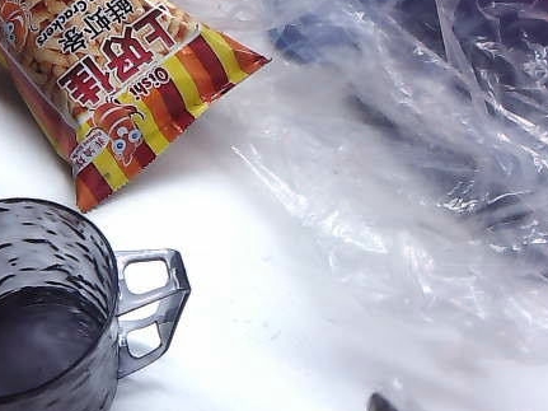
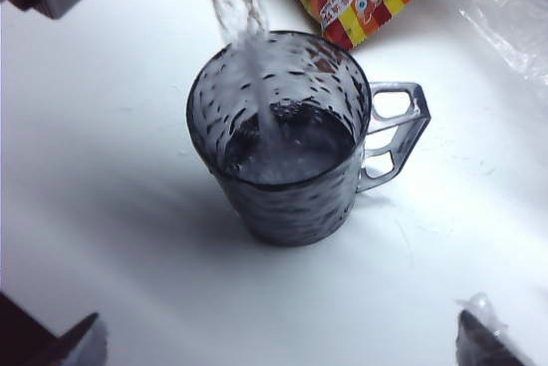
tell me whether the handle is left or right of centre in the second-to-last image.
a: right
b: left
b
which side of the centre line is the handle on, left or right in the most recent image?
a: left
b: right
b
